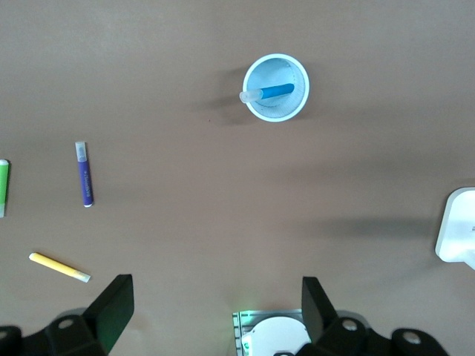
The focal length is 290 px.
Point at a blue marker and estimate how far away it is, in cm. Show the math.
Pixel: (84, 173)
Endpoints: (80, 142), (89, 206)
Apparent span = √((89 - 80)² + (206 - 142)²) = 65 px
Real span ≈ 12.8 cm
Depth = focal length × real span / apparent span = 290 × 12.8 / 65 = 57.1 cm
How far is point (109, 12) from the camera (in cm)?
44.1
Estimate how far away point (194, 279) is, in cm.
64.5
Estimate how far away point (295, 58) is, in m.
0.46
